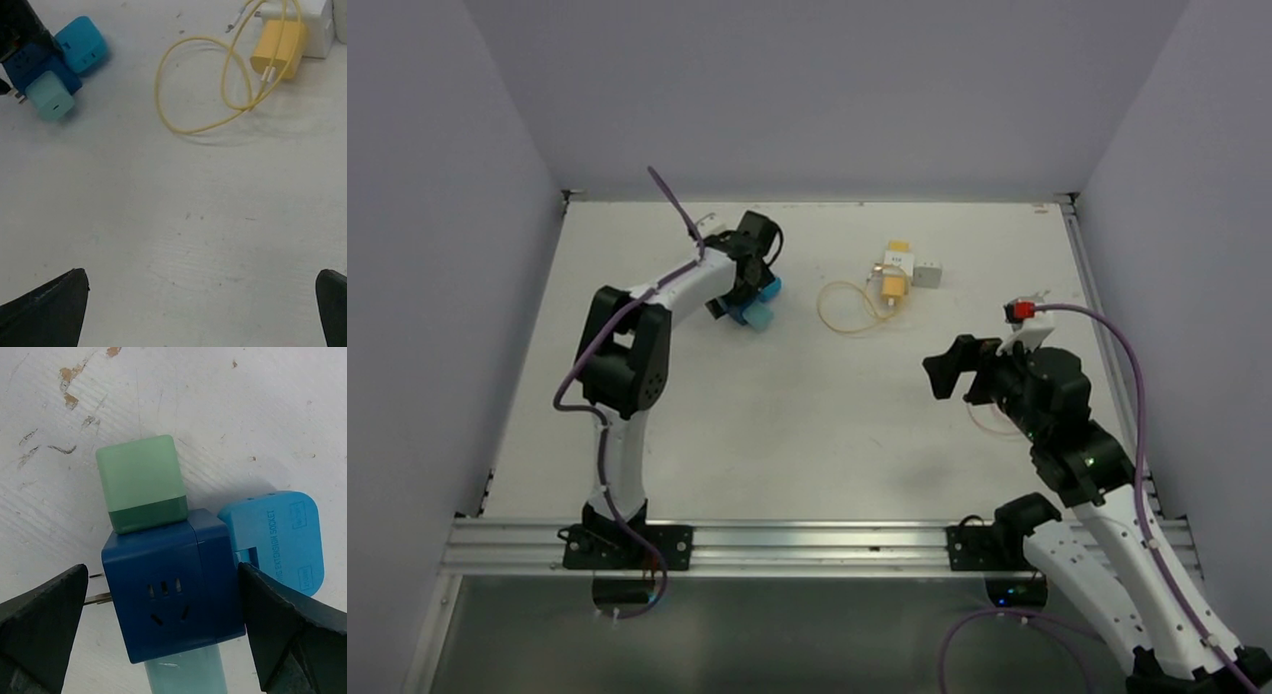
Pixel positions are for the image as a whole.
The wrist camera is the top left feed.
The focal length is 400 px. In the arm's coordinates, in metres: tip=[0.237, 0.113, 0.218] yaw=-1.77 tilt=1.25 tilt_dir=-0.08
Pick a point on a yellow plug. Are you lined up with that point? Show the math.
Yellow plug: pixel (283, 48)
Spot straight below the gripper: (287, 333)
Offset right in the image ≈ 0.023 m
Offset up in the image ≈ 0.244 m
Image right, in the arm's axes = (cos(yaw), sin(yaw)) = (cos(-1.77), sin(-1.77)) = (-0.198, -0.980)
Image up, in the arm's axes = (-sin(yaw), cos(yaw)) = (0.980, -0.198)
Move = offset right * image right + offset up * image up = 0.023 * (-0.198, -0.980) + 0.244 * (0.980, -0.198) = (0.235, -0.071) m
Target = tip + move = (0.237, 0.113) + (0.235, -0.071) = (0.472, 0.042) m
Distance to move = sqrt(0.235^2 + (-0.071)^2) = 0.245 m
Lined up (within 0.02 m)? 0.245 >= 0.02, so no
